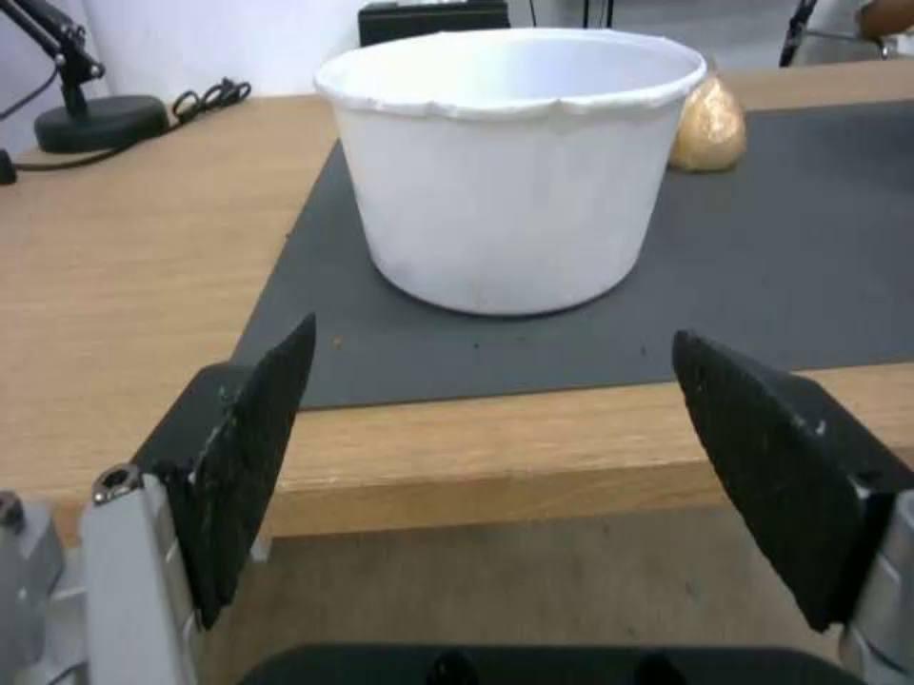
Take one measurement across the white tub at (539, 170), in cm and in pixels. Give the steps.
Physical size ≈ 17.4 cm
Edge pixels: (353, 179), (664, 165)
Apparent size = √((664 - 353)² + (179 - 165)²) = 311 px
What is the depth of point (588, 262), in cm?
25.5
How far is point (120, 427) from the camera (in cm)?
22.5
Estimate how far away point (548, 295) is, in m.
0.260
